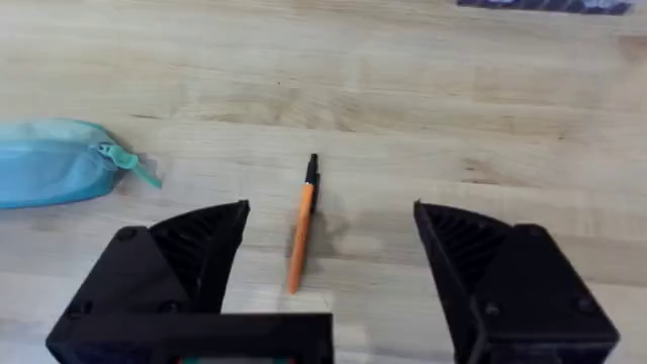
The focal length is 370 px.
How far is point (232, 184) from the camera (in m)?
0.398
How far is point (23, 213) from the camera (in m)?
0.398
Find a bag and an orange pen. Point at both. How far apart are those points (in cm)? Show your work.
Bag: at (62, 157), depth ≈ 33.5 cm
Orange pen: at (310, 186), depth ≈ 38.5 cm
Difference in the image plane ≈ 22.5 cm
Depth difference = 38.5 - 33.5 = 5.0 cm
Total distance = sqrt(difference in the image plane^2 + depth difference^2) = sqrt(22.5^2 + 5.0^2) = 23.0 cm
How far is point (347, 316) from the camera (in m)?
0.372
